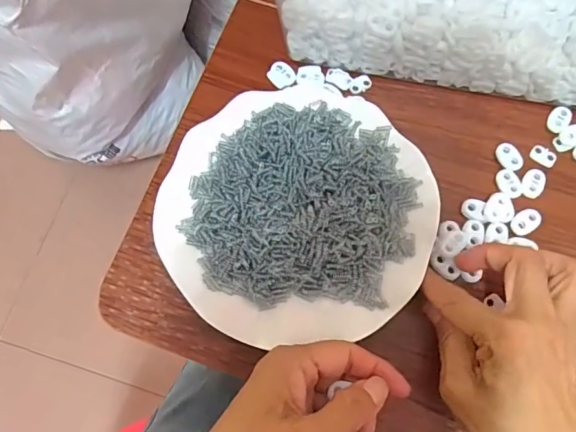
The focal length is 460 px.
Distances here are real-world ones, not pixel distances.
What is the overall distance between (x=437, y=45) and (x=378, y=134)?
2.85 inches

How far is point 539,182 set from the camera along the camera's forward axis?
0.338m

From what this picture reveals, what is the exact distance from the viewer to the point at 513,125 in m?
0.361

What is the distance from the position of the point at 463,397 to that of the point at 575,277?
0.095 metres

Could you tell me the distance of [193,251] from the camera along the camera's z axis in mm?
316

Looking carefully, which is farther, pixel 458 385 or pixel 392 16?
pixel 392 16

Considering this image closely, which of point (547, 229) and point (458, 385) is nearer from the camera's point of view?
point (458, 385)

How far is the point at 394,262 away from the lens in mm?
311

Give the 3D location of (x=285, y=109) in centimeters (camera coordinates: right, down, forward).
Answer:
(-0.2, -7.8, 34.1)

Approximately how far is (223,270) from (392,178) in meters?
0.134

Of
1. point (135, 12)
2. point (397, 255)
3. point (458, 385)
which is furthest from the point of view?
point (135, 12)

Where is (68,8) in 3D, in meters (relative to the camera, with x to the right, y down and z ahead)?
(-0.243, -0.230, 0.520)

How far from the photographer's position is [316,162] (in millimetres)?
330

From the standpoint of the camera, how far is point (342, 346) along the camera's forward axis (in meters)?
0.278

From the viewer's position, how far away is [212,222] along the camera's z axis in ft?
1.060

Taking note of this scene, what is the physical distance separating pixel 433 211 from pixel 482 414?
0.421 ft

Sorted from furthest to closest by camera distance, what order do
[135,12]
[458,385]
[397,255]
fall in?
[135,12], [397,255], [458,385]

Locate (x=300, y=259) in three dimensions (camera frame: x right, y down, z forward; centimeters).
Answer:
(0.9, 3.0, 31.8)

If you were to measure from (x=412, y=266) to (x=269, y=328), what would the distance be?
10.4cm

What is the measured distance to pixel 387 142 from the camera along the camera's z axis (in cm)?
33.6

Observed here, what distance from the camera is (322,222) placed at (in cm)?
32.1

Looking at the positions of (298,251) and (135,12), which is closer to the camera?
(298,251)

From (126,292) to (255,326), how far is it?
0.102 metres
